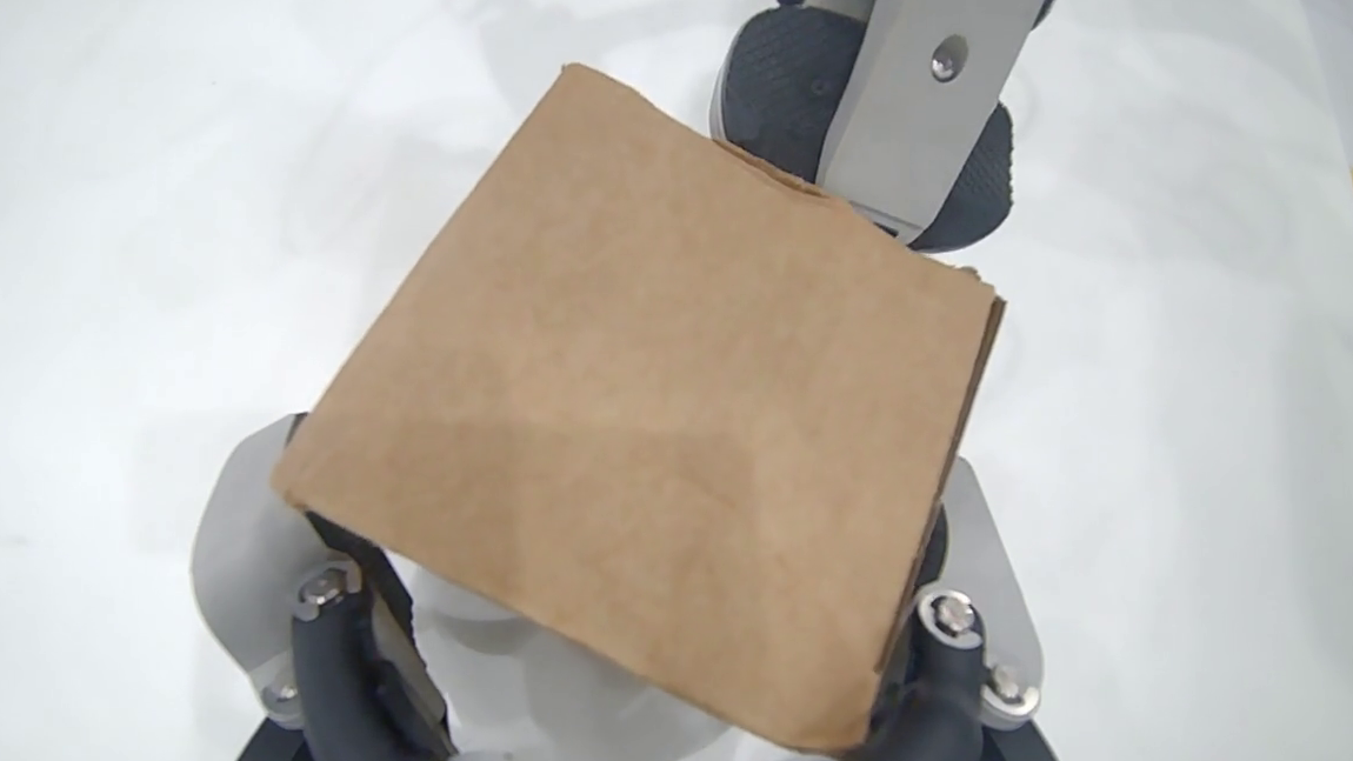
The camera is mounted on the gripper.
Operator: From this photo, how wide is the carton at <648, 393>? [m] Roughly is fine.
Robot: 0.08 meters wide.
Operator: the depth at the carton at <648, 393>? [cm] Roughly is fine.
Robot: Roughly 8 centimeters.
